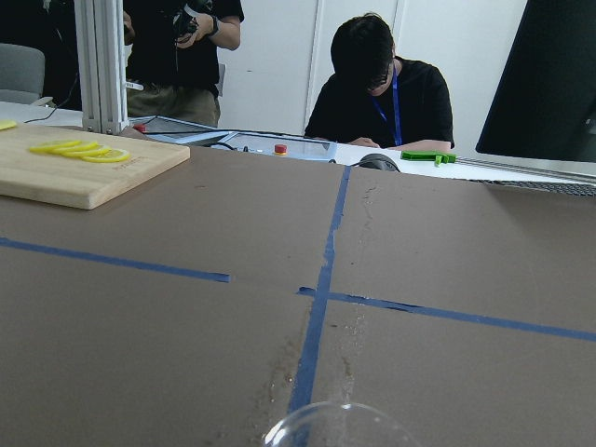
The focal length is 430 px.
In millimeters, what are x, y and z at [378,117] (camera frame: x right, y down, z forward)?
(283, -372, 1537)

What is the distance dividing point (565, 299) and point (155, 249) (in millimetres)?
344

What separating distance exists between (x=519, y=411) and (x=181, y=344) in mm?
193

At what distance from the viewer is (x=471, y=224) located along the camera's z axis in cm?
49.7

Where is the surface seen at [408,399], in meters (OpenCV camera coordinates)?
(0.059, 0.096, 0.233)

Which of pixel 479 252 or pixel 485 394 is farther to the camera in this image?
pixel 479 252

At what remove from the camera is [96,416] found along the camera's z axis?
0.664 feet

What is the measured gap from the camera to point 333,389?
0.23m

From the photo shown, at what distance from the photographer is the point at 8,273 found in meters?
0.31

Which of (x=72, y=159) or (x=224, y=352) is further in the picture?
(x=72, y=159)

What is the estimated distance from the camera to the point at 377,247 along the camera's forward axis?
41.3 cm

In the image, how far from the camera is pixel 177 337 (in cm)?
26.2

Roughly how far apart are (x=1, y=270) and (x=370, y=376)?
0.883 feet

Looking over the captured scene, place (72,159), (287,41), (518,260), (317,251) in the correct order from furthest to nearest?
(287,41) → (72,159) → (518,260) → (317,251)

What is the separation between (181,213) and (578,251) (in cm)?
41.8

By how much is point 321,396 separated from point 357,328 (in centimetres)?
6.8

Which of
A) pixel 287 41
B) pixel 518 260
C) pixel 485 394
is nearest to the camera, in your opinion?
pixel 485 394

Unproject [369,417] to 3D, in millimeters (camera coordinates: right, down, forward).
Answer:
(36, 99, 218)

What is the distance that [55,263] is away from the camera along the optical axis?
1.075ft

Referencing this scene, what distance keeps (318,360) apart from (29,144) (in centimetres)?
50.5

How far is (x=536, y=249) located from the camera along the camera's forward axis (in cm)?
44.7

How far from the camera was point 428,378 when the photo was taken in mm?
249

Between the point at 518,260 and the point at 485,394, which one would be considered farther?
the point at 518,260
